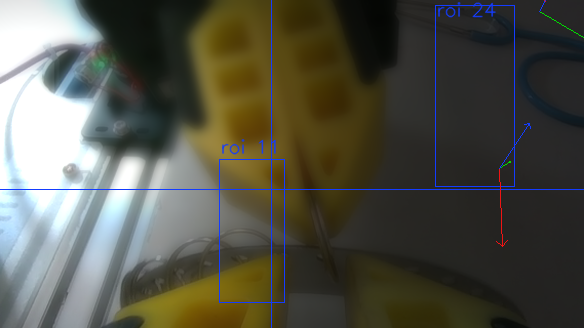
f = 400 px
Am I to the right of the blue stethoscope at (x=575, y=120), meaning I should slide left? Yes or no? no
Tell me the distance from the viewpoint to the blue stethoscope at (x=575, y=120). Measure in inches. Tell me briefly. Looks like 15.1 inches.
